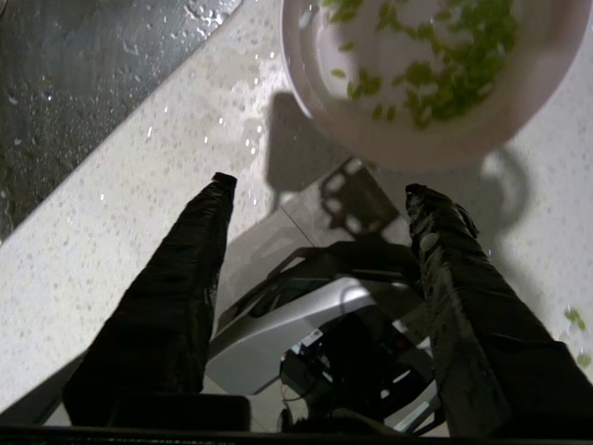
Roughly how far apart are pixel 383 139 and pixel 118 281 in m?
0.20

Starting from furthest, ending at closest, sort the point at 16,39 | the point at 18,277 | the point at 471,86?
the point at 16,39 > the point at 18,277 > the point at 471,86

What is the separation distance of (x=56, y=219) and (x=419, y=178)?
0.773 ft

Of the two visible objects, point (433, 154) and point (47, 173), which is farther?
point (47, 173)

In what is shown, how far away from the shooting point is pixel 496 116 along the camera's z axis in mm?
211

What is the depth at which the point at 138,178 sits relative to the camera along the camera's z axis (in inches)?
9.82

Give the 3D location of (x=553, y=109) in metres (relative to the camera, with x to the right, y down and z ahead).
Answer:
(0.131, -0.058, 0.212)

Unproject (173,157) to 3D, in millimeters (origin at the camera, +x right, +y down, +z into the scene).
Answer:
(-74, -39, 242)

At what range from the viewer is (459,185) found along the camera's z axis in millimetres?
230

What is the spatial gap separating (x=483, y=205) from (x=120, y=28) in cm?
41.3

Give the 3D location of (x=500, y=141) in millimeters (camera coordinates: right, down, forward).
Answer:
(103, -41, 209)

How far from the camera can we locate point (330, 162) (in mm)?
234

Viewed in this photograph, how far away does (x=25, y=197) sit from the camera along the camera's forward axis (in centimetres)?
53.0

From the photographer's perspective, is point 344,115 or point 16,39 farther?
point 16,39

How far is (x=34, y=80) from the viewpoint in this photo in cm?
46.9

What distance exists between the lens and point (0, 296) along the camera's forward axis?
0.29m

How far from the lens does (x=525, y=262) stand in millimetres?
241

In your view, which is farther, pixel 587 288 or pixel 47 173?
pixel 47 173

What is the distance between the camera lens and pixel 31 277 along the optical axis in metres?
0.28

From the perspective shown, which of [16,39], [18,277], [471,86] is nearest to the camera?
[471,86]

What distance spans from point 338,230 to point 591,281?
14.9cm

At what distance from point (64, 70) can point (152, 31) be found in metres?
0.12

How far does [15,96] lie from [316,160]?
0.45 meters
